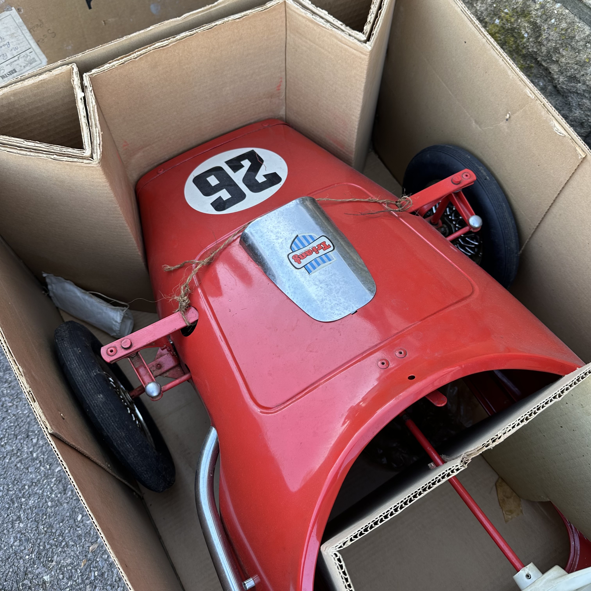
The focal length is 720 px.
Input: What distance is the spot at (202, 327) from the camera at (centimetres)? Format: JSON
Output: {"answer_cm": 93.0}
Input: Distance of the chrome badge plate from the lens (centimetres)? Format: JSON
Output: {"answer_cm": 89.8}
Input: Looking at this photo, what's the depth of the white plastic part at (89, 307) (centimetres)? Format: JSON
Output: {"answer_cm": 117.7}
